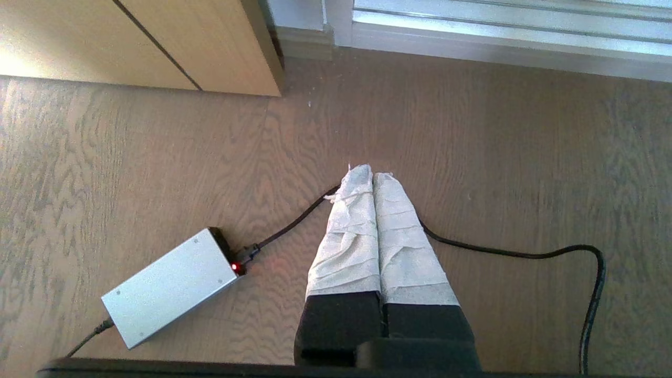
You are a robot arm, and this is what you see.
| point 619,20 camera distance | 62.2 centimeters |
| point 539,41 z-depth | 62.0 centimeters |
| distance between point 512,358 and point 560,73 | 56.2 centimeters |
| measured depth of point 201,84 | 63.1 centimeters |
| range to point 560,73 | 68.2 centimeters |
